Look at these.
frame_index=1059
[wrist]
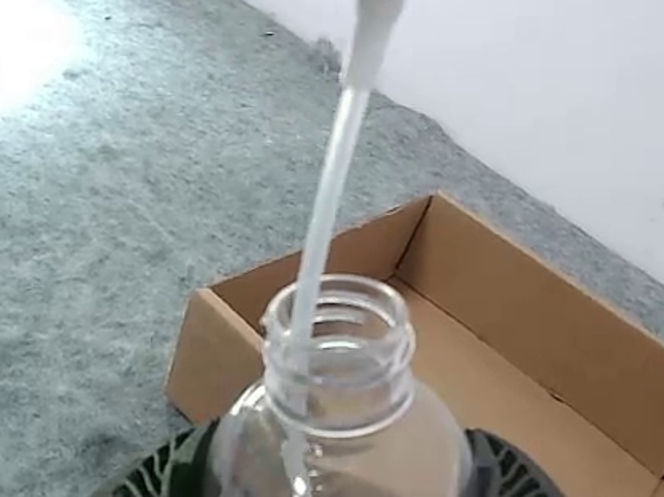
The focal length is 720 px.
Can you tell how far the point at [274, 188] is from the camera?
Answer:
0.359 m
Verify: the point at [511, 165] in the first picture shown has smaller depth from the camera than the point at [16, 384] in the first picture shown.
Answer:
no
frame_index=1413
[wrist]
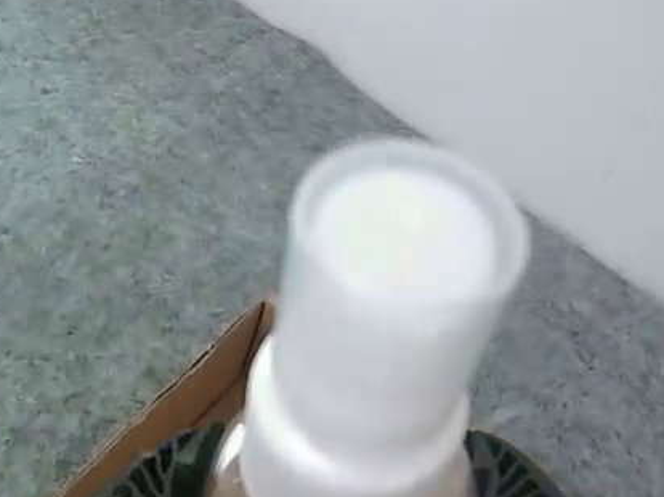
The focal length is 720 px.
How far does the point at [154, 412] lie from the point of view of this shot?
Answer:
0.270 m
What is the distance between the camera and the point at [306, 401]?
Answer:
0.096 m
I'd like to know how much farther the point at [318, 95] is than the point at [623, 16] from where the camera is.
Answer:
0.115 m
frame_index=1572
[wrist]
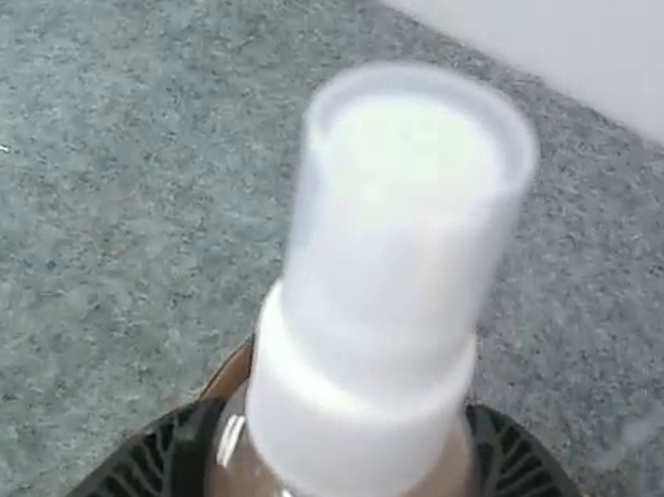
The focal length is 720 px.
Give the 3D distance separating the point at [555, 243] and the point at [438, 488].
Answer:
0.244 m
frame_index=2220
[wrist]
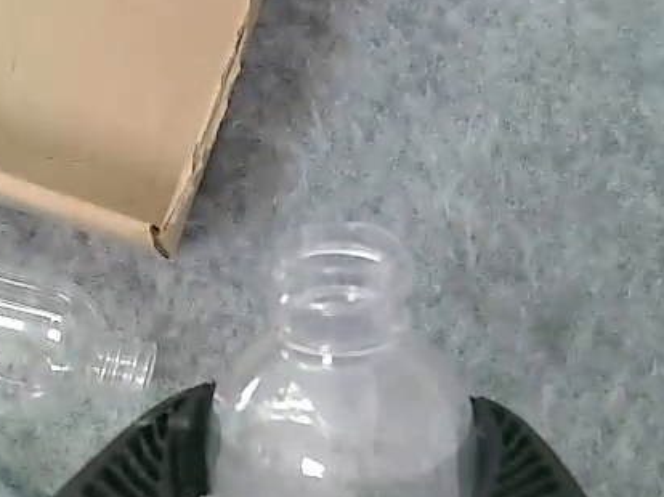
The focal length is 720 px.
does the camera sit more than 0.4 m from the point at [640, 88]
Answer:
no
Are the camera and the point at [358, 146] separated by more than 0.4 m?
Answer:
no
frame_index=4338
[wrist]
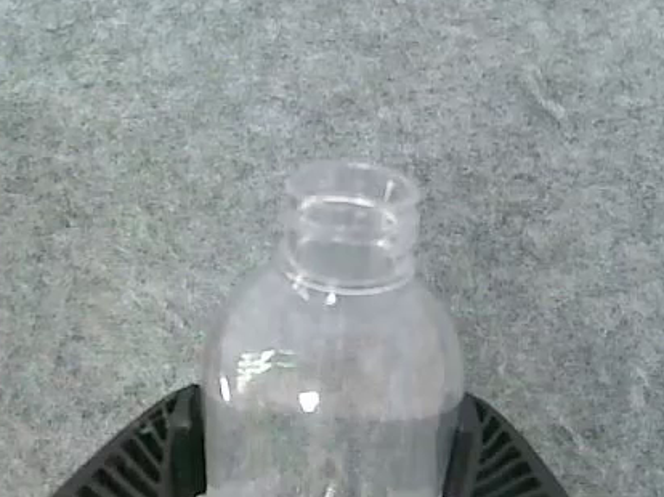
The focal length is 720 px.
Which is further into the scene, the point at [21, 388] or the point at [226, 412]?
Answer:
the point at [21, 388]
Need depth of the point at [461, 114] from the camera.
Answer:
0.289 m
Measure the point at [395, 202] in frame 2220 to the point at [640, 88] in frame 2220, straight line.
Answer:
0.092 m
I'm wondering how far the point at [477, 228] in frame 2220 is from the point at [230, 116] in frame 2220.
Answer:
0.087 m
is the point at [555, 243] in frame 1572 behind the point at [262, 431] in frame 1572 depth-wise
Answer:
yes
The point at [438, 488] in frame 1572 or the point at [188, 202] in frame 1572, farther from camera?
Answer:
the point at [188, 202] in frame 1572
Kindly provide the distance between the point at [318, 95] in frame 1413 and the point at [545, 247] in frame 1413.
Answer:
0.188 m
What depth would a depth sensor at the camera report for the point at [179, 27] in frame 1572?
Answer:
0.386 m
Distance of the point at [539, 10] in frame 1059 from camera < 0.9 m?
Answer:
yes
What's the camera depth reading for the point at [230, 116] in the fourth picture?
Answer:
0.231 m
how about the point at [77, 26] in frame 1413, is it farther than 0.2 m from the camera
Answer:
yes
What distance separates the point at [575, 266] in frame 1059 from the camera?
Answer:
0.388 m
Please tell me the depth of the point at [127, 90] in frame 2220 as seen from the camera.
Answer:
0.228 m
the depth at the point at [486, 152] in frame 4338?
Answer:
0.281 m
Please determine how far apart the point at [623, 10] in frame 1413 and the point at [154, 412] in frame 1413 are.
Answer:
0.320 m
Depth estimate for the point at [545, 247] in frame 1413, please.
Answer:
0.471 m
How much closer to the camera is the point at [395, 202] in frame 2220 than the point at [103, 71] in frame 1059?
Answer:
0.160 m
